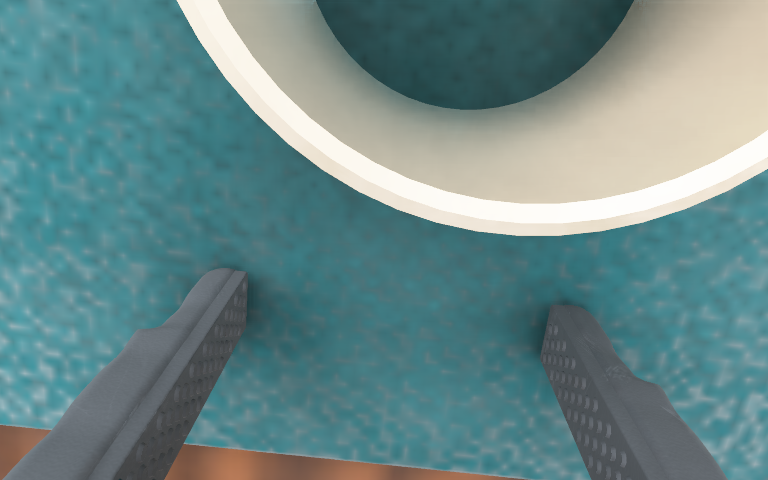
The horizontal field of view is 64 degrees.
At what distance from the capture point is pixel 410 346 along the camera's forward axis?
17.0 cm

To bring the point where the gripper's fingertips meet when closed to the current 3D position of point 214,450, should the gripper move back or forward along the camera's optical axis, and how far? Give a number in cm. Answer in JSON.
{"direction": "forward", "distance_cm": 2.8}

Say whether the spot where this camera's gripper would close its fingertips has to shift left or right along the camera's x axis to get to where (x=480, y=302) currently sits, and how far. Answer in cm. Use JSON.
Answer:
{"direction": "right", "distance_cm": 2.3}

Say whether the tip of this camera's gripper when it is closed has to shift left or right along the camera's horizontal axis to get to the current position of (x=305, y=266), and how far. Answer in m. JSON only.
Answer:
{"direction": "left", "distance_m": 0.024}

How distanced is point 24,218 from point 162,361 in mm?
75

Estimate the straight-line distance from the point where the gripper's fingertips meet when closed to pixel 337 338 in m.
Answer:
0.02

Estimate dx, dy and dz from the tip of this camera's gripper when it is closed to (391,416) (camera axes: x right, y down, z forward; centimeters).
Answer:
(-0.1, 3.0, 1.0)

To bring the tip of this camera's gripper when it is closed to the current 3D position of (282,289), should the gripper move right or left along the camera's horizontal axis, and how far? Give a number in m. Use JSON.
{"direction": "left", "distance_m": 0.031}

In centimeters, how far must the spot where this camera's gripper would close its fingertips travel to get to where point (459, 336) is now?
1.8

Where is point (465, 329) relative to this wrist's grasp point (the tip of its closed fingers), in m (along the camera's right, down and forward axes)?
(0.019, 0.004, 0.001)

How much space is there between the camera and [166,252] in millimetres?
163

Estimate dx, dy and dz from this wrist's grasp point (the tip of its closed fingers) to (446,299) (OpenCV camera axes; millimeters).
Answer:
(13, -4, -2)

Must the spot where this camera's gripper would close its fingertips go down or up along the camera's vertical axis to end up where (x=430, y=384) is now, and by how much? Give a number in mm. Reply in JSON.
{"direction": "down", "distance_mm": 20}

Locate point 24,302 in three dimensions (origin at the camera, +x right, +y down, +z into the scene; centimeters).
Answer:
(-9.9, 1.7, 16.9)

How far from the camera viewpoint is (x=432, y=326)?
0.550ft

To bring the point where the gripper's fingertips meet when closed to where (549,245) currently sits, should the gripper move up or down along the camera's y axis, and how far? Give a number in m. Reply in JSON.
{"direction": "up", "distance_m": 0.019}

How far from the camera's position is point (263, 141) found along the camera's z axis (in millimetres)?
153

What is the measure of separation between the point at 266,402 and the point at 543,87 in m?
0.11

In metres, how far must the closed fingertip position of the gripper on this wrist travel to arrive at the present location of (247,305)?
0.04

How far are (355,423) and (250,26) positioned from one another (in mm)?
130
